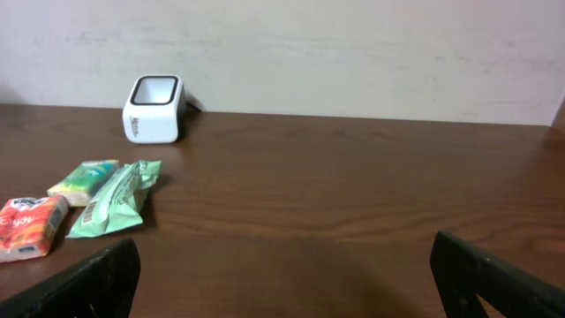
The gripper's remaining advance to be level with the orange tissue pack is 7in.
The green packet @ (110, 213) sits 11in from the gripper's fingertips.
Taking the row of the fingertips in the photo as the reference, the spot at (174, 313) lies below it.
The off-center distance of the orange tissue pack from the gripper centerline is 10in left.
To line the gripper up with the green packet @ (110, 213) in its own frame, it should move 7in left and 4in down.
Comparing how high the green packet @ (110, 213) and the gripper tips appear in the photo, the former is higher.
